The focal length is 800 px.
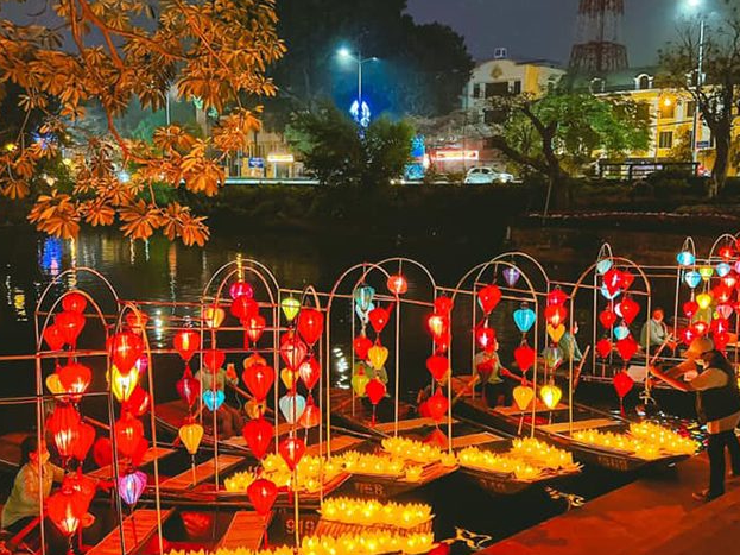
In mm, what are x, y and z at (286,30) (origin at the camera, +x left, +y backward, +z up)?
(5088, -49120, 15118)

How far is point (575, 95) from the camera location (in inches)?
1520

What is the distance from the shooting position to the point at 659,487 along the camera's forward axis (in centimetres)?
839

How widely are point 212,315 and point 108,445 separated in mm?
1784

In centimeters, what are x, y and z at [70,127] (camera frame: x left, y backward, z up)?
(236, -631, 118)

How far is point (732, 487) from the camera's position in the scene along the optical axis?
26.3 ft

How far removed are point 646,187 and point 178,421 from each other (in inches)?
1121

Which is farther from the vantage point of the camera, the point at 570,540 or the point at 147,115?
the point at 147,115

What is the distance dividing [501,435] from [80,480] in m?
6.06

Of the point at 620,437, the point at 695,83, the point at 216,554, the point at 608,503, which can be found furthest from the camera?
the point at 695,83

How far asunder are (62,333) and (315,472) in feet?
9.34

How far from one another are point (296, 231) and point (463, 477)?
38250 millimetres

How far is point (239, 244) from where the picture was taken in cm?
4260

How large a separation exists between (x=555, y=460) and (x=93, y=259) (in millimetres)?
31242

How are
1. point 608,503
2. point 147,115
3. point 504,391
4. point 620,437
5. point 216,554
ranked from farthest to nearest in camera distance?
point 147,115 → point 504,391 → point 620,437 → point 608,503 → point 216,554

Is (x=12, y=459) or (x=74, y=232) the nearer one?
(x=74, y=232)

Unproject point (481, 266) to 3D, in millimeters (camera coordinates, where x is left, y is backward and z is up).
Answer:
(-1630, -11613, 155)

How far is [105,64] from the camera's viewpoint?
16.7 ft

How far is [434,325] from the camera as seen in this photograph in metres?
9.32

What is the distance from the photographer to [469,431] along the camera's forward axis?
1046 centimetres

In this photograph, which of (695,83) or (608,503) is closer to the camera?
(608,503)

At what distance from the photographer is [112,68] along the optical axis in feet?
16.6

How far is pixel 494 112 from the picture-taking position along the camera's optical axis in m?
47.2
